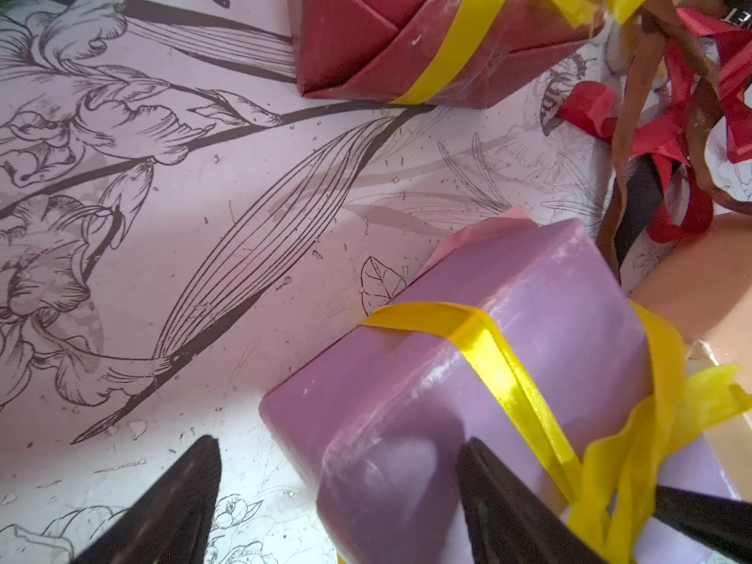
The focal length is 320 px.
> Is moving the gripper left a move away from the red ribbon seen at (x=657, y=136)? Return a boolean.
True
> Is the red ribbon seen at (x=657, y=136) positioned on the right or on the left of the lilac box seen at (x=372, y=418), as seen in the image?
right
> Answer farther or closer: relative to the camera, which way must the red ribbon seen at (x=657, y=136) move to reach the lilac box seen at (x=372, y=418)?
closer
